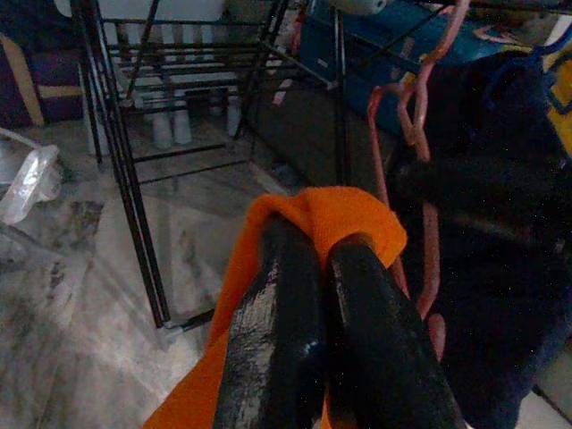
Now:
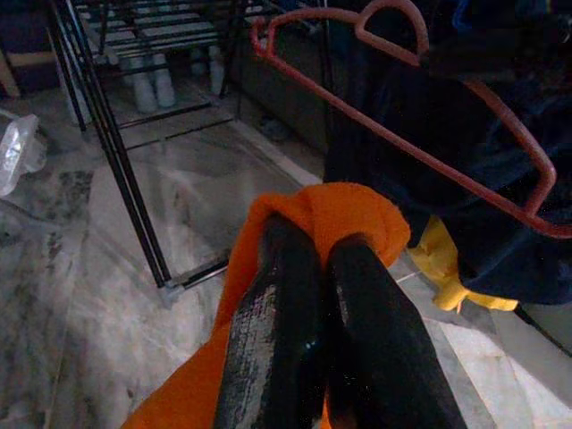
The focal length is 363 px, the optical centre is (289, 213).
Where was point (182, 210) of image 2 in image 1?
[188, 248]
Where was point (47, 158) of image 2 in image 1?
[62, 187]
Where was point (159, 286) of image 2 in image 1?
[158, 326]
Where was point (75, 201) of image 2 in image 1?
[83, 231]
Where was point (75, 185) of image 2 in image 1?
[85, 215]
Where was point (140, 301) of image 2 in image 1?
[137, 340]
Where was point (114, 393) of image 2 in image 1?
out of view
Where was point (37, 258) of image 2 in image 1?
[38, 287]
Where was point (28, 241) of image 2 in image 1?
[30, 269]
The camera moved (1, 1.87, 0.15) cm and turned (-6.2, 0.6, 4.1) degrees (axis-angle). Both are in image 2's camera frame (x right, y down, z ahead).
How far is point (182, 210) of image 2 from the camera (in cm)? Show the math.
Same point in image 1: (188, 248)
Lens distortion: small
With the camera's turn undone = (188, 248) rotated by (6.2, -0.6, -4.1) degrees = (186, 216)
Shift in y = 216 - 210 = 6 px, too small to triangulate
Depth ~ 106.4 cm
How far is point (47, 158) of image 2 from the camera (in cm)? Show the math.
Same point in image 1: (62, 187)
Lens distortion: small
With the camera's turn undone = (62, 187) rotated by (6.2, -0.6, -4.1) degrees = (51, 164)
Shift in y = 164 - 158 = 6 px, too small to triangulate
Depth ~ 114.4 cm
